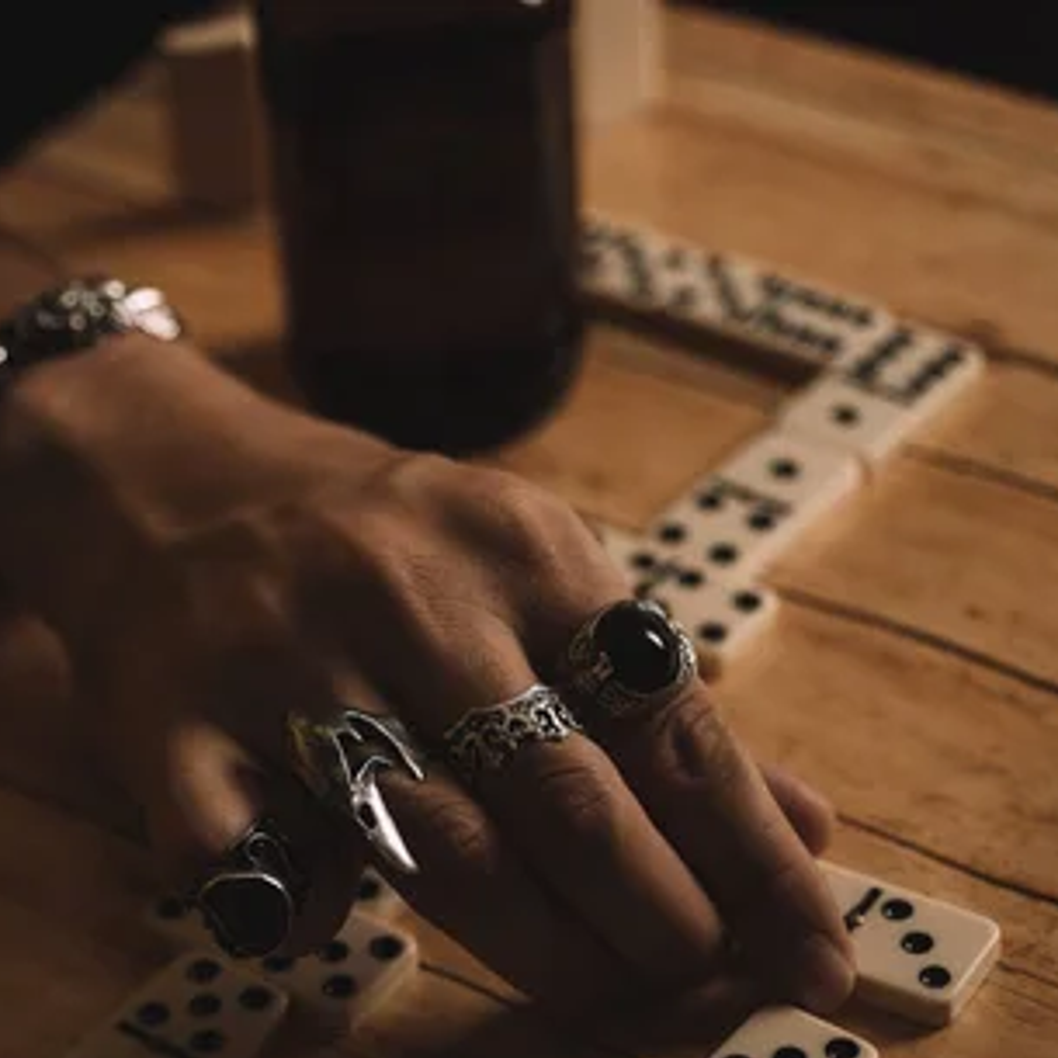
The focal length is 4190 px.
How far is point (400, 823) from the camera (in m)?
0.812
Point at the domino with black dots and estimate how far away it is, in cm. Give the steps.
Position in the image: (914, 948)
Endpoints: (823, 875), (973, 993)
Span in pixels = √((973 − 823)² + (993 − 875)²) = 191 px
Physical span ≈ 3.7 cm
Distance = focal length × physical span ÷ span in pixels = 4190 × 3.7 ÷ 191 = 81.2 cm
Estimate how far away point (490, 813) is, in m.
0.817
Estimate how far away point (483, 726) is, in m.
0.818
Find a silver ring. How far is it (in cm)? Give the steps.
Position in the image: (359, 771)
Endpoints: (324, 719), (414, 872)
Span in pixels = √((414 − 324)² + (872 − 719)²) = 178 px
Physical span ≈ 3.4 cm
Distance = focal length × physical span ÷ span in pixels = 4190 × 3.4 ÷ 178 = 80.0 cm
